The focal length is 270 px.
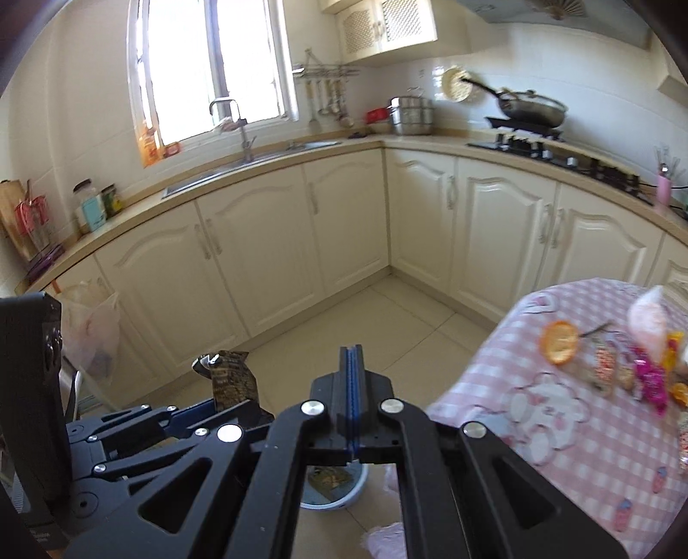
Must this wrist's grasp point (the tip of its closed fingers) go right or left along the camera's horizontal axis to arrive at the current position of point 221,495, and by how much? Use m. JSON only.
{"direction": "left", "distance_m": 0.031}

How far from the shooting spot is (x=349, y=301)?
141.4 cm

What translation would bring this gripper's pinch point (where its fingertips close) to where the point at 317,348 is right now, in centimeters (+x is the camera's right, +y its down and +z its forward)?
(-13.5, 24.0, 104.3)

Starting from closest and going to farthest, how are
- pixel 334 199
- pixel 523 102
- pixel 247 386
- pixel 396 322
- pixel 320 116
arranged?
1. pixel 247 386
2. pixel 523 102
3. pixel 334 199
4. pixel 396 322
5. pixel 320 116

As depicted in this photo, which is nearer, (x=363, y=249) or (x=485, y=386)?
(x=485, y=386)

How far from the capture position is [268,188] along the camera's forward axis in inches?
35.81

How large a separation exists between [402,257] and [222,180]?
0.985 metres

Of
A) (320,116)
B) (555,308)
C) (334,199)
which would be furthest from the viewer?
(320,116)

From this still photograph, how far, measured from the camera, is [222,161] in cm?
122.7

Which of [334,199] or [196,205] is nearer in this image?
[196,205]

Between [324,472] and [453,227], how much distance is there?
1.038m

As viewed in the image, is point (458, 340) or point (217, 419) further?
point (458, 340)

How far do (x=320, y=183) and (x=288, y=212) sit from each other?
0.599ft

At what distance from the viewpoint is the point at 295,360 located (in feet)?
3.696

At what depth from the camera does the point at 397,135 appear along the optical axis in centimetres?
131.1

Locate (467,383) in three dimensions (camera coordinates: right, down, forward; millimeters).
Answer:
(108, 86, 209)

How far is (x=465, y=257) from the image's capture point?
1.060 metres

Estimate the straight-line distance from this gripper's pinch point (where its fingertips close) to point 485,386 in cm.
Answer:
14.2

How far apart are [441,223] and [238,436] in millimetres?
1157

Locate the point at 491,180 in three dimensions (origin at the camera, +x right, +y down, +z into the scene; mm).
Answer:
(513, -381, 786)

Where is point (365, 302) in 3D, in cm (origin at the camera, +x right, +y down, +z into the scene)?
(9.9, 7.8, 139.3)

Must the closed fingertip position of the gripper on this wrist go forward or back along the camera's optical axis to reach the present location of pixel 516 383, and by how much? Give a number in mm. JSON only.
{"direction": "forward", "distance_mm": 56}

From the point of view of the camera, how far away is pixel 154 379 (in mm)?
913

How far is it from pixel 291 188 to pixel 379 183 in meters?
0.462

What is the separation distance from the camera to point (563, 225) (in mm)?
625

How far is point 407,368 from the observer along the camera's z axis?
1032 mm

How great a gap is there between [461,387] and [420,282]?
1.218 m
